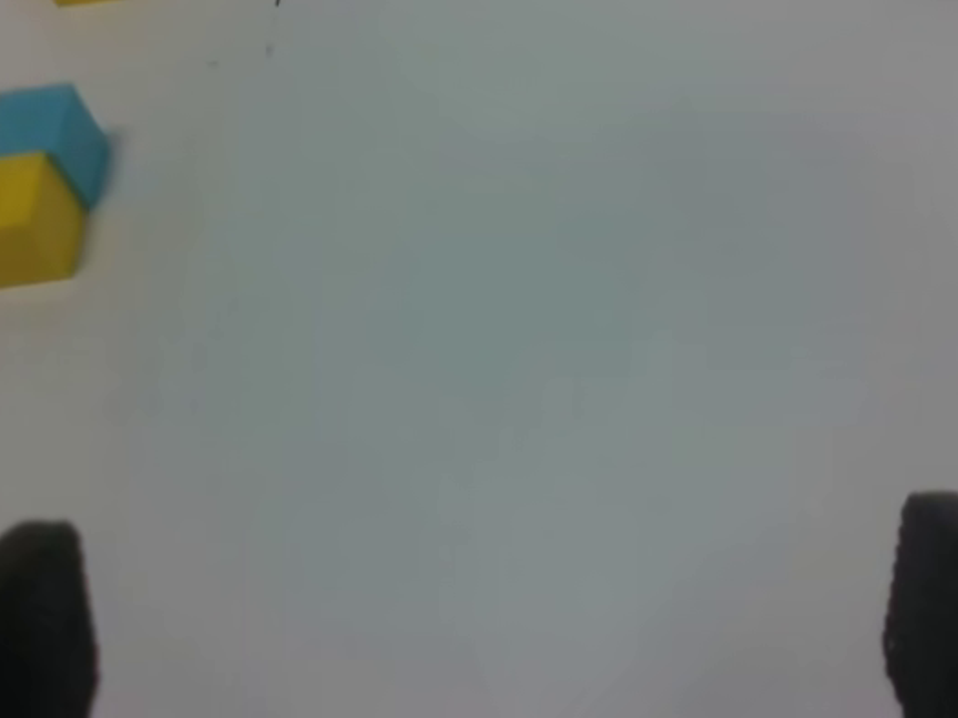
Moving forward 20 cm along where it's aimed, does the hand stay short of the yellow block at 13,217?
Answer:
Yes.
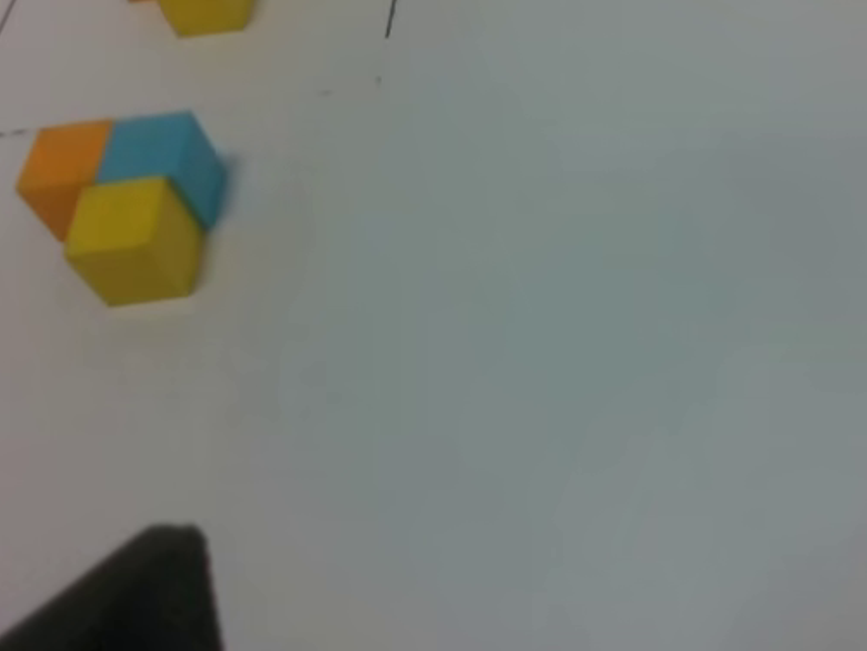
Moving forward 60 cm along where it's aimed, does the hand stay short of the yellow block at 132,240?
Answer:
No.
